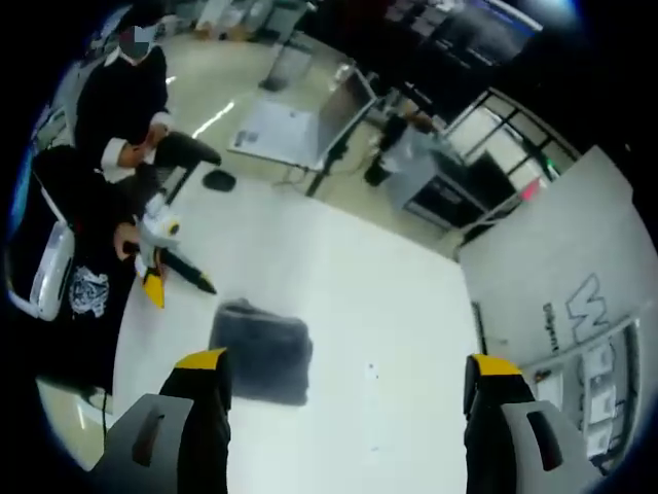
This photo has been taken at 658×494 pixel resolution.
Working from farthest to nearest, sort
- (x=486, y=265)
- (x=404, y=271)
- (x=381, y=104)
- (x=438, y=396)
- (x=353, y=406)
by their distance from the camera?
(x=381, y=104) → (x=486, y=265) → (x=404, y=271) → (x=438, y=396) → (x=353, y=406)

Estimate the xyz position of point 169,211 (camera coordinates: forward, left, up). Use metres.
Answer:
(0.275, 0.292, 0.077)

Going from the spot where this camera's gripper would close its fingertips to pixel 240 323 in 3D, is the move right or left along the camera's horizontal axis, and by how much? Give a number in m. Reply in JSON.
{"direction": "left", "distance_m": 0.195}

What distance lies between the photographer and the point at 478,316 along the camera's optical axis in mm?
2256

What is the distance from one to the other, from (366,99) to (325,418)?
707 millimetres

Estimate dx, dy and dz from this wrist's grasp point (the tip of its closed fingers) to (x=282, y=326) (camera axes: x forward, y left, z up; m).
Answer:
(0.243, 0.121, -0.071)

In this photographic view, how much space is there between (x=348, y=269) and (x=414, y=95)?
0.469m

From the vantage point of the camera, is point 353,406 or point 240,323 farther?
point 353,406

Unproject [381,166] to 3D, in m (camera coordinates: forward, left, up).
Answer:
(2.208, -0.425, 0.989)

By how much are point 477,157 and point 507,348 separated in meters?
3.121

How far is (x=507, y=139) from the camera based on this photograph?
8.597ft

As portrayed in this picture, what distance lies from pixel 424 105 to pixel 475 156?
4.149 metres

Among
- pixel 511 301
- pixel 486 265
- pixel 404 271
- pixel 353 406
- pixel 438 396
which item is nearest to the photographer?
pixel 353 406

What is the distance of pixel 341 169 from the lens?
7.371ft

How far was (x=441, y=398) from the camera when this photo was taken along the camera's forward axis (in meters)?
0.543

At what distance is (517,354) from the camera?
1626 millimetres

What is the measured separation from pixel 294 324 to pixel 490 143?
4.436 metres

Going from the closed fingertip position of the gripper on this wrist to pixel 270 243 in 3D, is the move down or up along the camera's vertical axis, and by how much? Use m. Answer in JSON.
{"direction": "up", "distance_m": 0.089}

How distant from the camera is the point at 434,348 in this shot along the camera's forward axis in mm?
632

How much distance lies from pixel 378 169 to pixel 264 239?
204.1cm

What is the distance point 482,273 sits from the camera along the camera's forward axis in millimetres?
2334

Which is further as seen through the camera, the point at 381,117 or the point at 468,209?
the point at 381,117

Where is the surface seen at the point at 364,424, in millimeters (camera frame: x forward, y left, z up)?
(403, -51, -396)

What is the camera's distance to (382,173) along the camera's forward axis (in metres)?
2.252

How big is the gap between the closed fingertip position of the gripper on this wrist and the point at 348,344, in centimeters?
39.8

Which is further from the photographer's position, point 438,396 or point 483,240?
point 483,240

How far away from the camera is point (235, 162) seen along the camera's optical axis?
149.9cm
